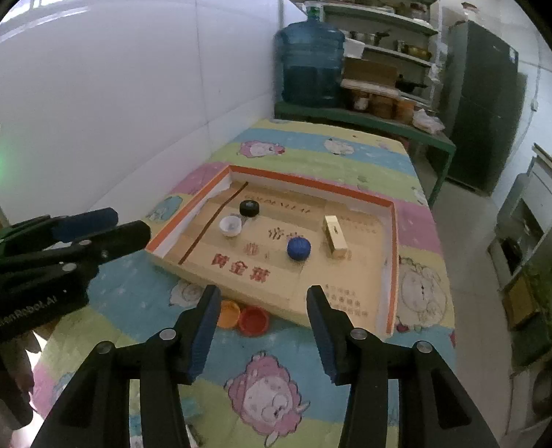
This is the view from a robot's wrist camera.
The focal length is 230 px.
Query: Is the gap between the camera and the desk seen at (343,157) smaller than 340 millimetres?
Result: No.
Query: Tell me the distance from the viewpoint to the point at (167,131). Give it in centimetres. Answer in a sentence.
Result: The point at (167,131) sits 36.4 centimetres from the camera.
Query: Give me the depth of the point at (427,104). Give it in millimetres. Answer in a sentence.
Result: The point at (427,104) appears at a camera distance of 1377 millimetres.
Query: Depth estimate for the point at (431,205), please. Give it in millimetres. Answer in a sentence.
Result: From the lens, the point at (431,205) is about 921 millimetres away.
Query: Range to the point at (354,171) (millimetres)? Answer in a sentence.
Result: From where the picture was taken, the point at (354,171) is about 466 millimetres away.
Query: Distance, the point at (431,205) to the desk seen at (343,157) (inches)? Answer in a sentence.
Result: Taking depth into account, the point at (431,205) and the desk seen at (343,157) are 28.6 inches apart.
